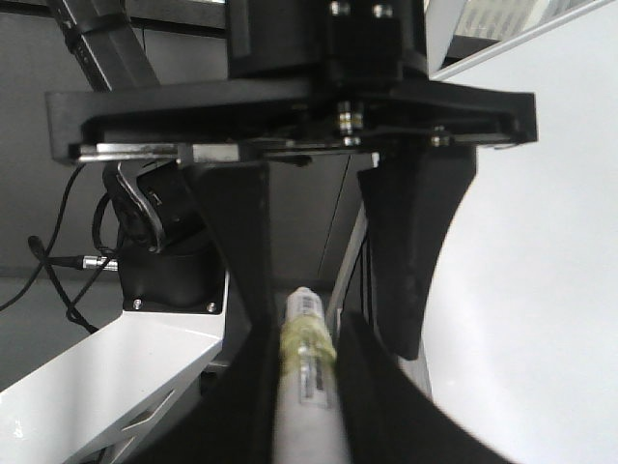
Prompt: How far is the spot at x=525, y=332 from where the picture was taken (inches)?
Response: 12.6 inches

Prompt: which one is more distant the spot at x=580, y=98 or the spot at x=161, y=102
Response: the spot at x=580, y=98

Prompt: Given the spot at x=318, y=231 and the spot at x=567, y=244, return the one closer to the camera.
Response: the spot at x=567, y=244

Prompt: Can you tell if the spot at x=357, y=396 is closer to the camera than the spot at x=334, y=225? (yes/no)
Response: yes

